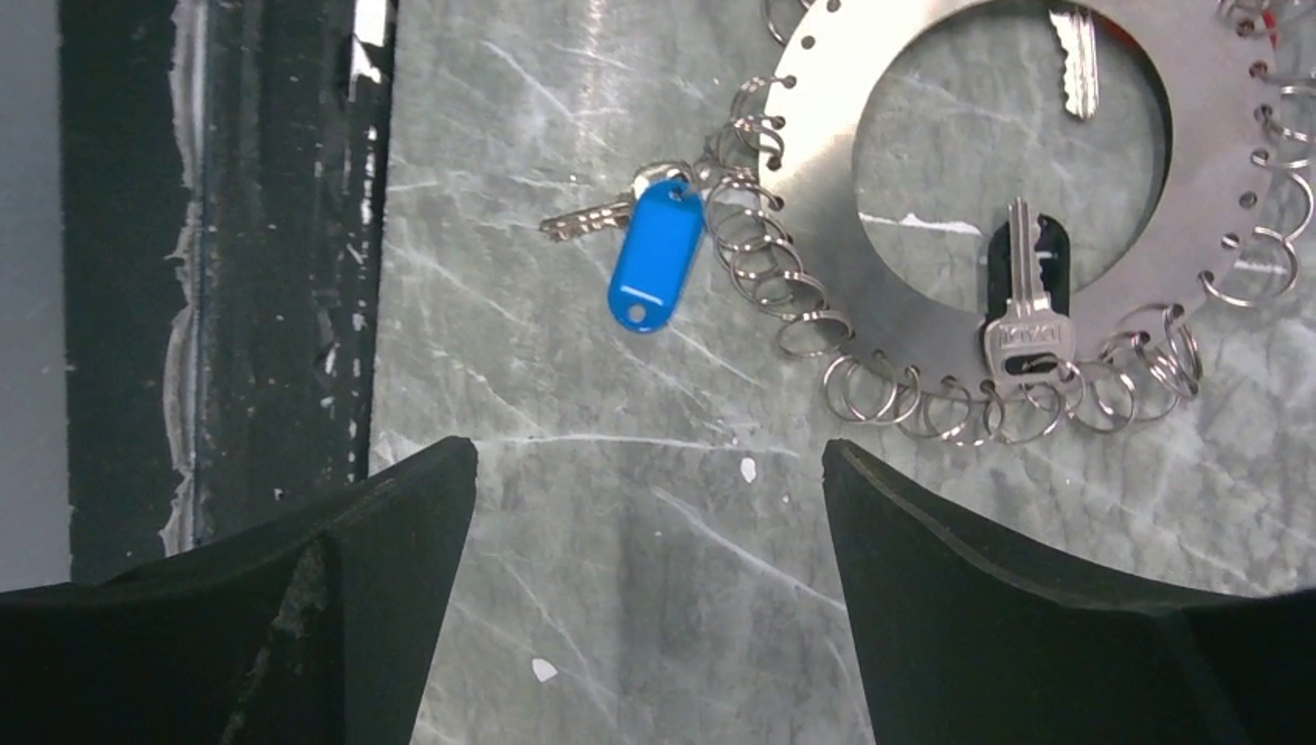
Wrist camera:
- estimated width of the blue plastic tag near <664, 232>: 23mm
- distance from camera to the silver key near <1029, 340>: 194mm
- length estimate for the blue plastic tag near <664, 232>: 49mm
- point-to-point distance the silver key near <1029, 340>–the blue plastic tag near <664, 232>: 112mm
